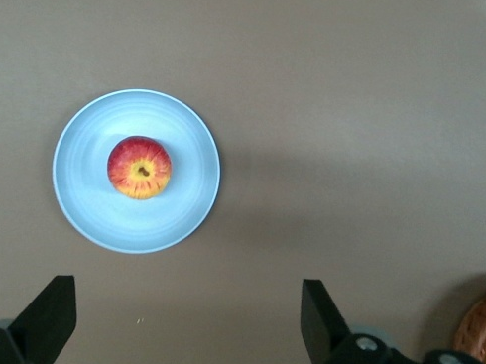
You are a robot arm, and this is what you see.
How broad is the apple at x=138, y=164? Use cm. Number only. 6.9
